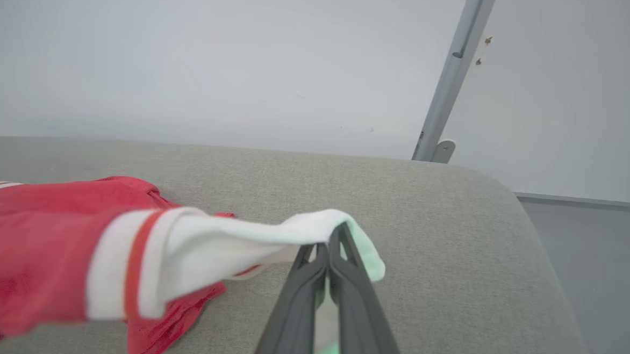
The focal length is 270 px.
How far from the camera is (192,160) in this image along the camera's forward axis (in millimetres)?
415

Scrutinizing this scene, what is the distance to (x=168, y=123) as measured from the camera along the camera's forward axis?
1.846ft

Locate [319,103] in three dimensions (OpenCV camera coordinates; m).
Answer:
(0.008, -0.141, 0.508)

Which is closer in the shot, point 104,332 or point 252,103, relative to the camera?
point 104,332

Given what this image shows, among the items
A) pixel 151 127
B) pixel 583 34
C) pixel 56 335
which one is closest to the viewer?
pixel 56 335

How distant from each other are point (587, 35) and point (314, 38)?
0.46 meters

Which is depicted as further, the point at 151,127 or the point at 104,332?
the point at 151,127

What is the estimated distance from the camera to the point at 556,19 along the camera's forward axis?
1.300 ft

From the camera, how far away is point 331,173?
38.8cm

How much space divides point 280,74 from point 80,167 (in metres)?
0.36

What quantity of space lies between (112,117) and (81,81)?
0.08m

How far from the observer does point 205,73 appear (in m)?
0.48

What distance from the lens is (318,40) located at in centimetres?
42.8

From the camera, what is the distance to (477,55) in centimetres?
44.7

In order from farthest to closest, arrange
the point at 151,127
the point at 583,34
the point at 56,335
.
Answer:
the point at 151,127, the point at 583,34, the point at 56,335

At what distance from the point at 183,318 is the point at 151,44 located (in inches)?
17.35

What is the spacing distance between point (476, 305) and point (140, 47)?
2.024 ft

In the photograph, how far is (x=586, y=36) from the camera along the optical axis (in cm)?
40.7

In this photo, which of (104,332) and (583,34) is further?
(583,34)

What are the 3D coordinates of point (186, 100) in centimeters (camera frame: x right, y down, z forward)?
(-25.2, -15.0, 52.3)

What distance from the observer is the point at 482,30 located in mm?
414

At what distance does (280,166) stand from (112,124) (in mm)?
435

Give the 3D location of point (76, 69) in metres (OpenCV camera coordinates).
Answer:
(-0.447, -0.203, 0.488)
